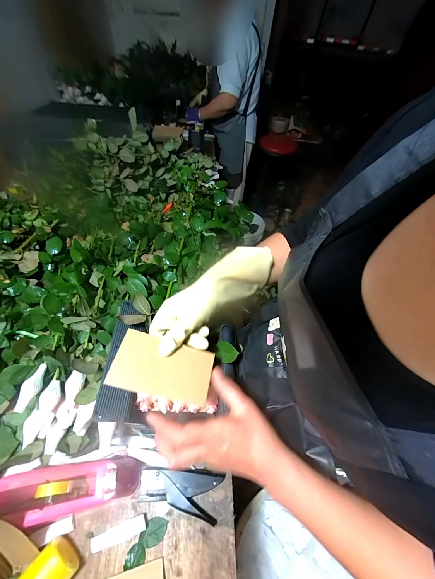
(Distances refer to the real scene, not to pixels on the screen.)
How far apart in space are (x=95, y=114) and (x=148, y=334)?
1.287 metres

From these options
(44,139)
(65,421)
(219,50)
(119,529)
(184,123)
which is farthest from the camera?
(219,50)

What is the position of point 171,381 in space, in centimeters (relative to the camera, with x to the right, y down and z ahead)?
(-6.6, 13.3, 33.3)

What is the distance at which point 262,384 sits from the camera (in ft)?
1.183

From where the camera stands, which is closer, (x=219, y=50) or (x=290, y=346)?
(x=290, y=346)

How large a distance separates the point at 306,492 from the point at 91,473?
1.151 ft

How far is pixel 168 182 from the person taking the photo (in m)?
0.926

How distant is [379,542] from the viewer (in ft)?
0.754

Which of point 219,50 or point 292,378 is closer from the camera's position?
point 292,378

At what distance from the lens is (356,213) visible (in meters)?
0.228

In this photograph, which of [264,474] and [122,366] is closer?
[264,474]

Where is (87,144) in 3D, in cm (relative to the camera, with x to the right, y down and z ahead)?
(-45.3, -50.7, 80.4)

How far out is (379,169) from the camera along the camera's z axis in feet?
0.691

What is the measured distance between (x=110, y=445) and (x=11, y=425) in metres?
0.219

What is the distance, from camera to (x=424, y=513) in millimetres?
158

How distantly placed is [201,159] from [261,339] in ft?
3.085

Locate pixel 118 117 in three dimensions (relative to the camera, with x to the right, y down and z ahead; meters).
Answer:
(-0.473, -0.823, 1.102)

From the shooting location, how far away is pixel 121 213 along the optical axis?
739 millimetres

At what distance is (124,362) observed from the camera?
0.320 m

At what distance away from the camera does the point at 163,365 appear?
1.116 ft

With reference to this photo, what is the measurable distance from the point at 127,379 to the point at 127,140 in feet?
3.067

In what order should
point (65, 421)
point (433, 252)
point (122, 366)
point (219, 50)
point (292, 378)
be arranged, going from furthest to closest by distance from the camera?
1. point (219, 50)
2. point (65, 421)
3. point (122, 366)
4. point (292, 378)
5. point (433, 252)

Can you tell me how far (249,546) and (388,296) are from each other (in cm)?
93.7
